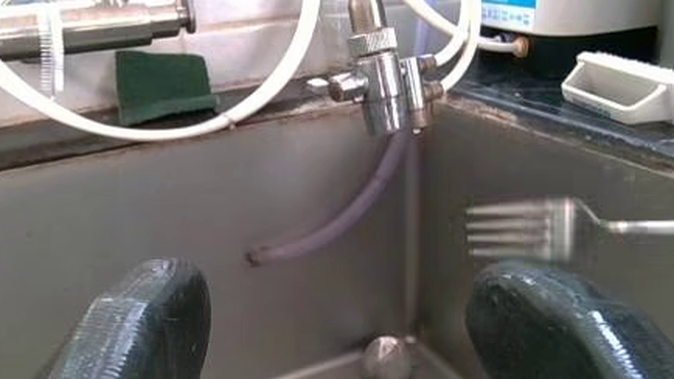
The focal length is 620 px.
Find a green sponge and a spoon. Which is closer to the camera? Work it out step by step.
Green sponge: at (156, 84), depth ≈ 41.8 cm
Spoon: at (387, 368), depth ≈ 48.7 cm
Comparison: 41.8 < 48.7
Answer: green sponge
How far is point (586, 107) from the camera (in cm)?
34.9
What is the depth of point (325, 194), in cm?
45.2
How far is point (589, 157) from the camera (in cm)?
32.1
